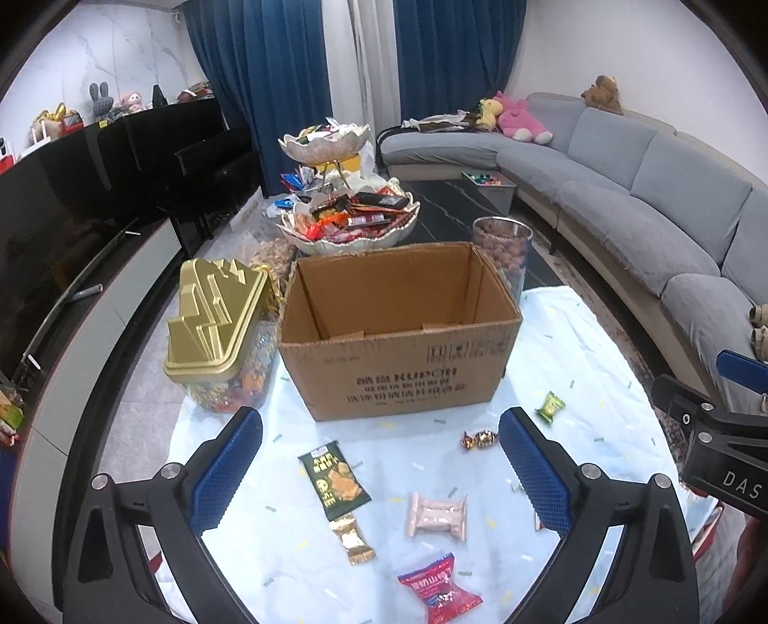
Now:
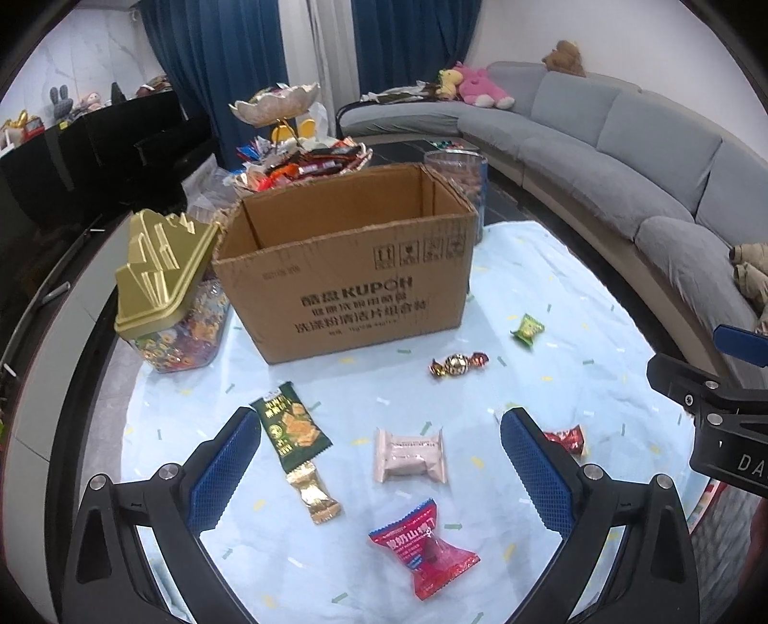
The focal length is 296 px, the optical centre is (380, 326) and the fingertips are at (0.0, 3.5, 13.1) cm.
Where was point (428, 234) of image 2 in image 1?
[478, 338]
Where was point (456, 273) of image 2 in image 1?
[496, 364]
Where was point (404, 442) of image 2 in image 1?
[434, 506]
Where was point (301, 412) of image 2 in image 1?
[346, 470]
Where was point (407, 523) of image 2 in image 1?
[429, 570]
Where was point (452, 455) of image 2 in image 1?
[472, 517]
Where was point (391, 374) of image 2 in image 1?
[427, 442]
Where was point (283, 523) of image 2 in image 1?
[323, 561]
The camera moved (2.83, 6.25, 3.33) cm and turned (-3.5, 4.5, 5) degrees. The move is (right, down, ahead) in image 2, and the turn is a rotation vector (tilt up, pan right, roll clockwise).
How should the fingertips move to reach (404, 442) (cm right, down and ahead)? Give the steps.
In image 1: (434, 506)
Lens distortion: too large to triangulate
Depth: about 23.4 cm
Right of the camera: about 2.0 cm
Down from the camera: about 9.7 cm
From the fingertips = (right, down, depth) - fingertips = (2.0, 9.7, 23.4) - (0.0, 3.5, 13.1) = (2.0, 6.2, 10.3) cm
Is that point where the fingertips would close? no
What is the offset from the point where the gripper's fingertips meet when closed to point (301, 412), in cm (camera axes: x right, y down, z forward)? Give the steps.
In image 1: (346, 470)
Lens distortion: too large to triangulate
Depth: about 27.4 cm
Right of the camera: about -7.8 cm
Down from the camera: about 8.4 cm
From the fingertips = (right, down, depth) - fingertips = (-7.8, 8.4, 27.4) - (0.0, 3.5, 13.1) = (-7.8, 4.9, 14.3) cm
Is that point where the fingertips would close? no
